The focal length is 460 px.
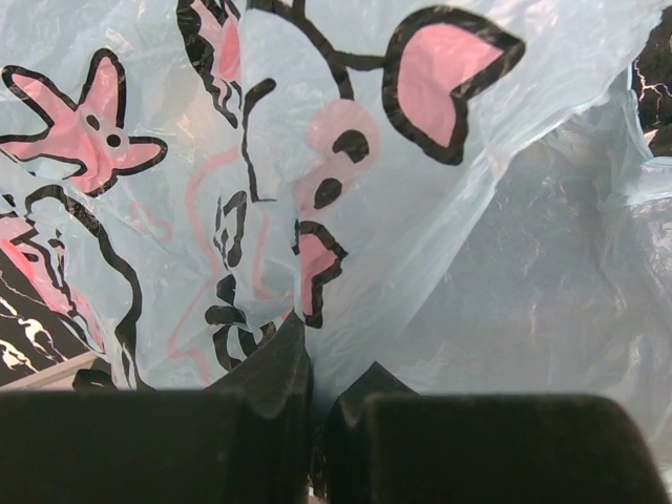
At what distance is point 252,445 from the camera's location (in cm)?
4.6

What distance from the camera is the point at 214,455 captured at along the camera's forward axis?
0.04 metres

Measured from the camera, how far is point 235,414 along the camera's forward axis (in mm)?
40

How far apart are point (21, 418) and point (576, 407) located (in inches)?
1.60

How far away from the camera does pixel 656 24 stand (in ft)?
0.89

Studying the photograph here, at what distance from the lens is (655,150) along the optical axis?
0.32 m

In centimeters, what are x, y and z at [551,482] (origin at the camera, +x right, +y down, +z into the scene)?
(1.4, 1.5, 3.0)

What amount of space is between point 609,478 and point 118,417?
34mm

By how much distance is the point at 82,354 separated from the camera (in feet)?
1.27

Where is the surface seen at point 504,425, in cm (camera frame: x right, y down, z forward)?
(1.2, 1.2, 3.3)

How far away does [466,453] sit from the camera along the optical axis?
0.03 metres

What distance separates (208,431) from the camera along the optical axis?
33mm

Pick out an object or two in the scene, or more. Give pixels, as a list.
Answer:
- film (516, 264)
